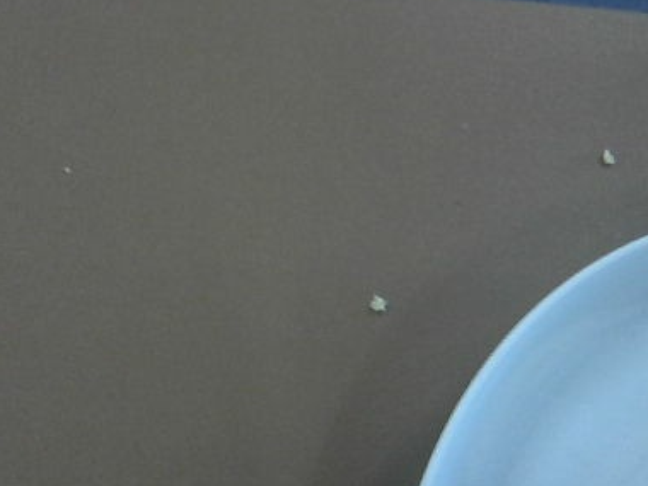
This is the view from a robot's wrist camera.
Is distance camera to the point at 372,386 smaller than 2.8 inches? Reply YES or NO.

NO.

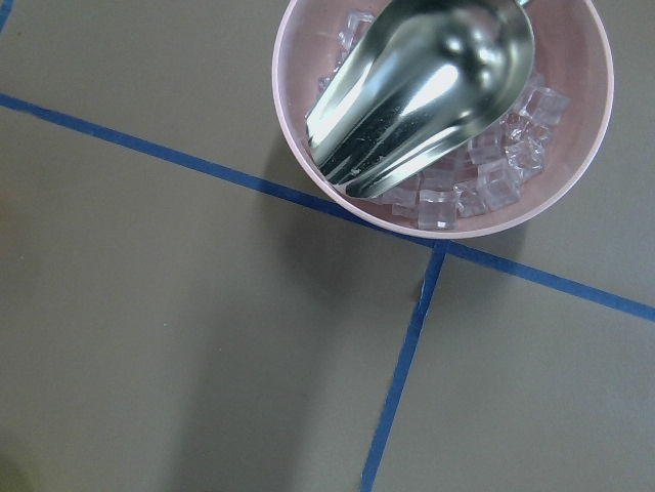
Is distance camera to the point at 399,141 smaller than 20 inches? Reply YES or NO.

YES.

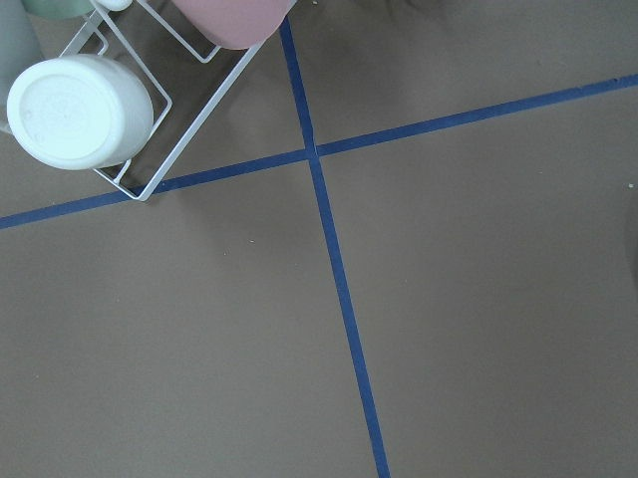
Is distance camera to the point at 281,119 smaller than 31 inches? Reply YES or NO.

YES.

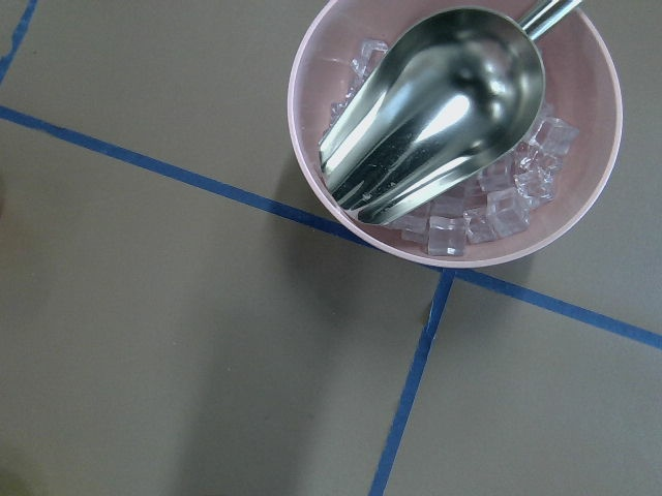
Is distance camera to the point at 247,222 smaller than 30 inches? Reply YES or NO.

YES.

